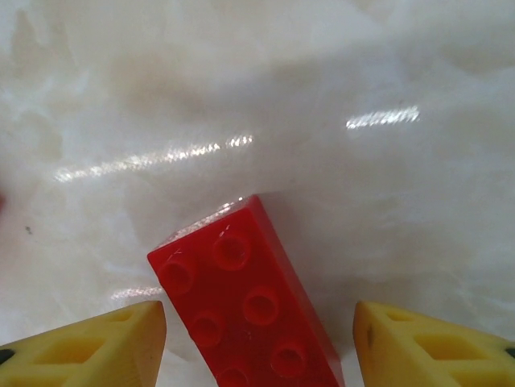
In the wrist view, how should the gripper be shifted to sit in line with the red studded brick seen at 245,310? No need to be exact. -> To face the red studded brick seen at 245,310 head-on, the hand should translate 4 millimetres to the left and 11 millimetres up.
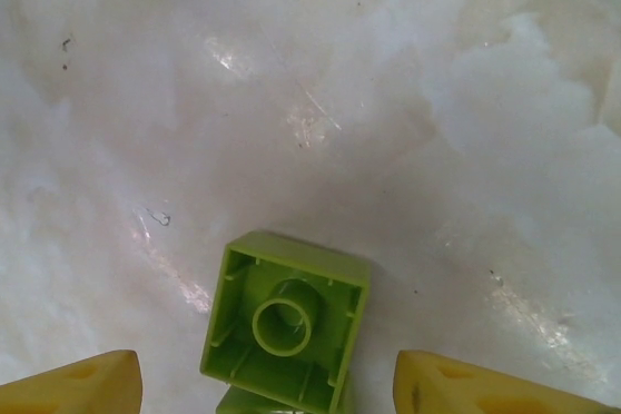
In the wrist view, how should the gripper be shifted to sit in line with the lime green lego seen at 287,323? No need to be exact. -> To face the lime green lego seen at 287,323 head-on, the hand should translate 5 millimetres to the right and 3 millimetres up.
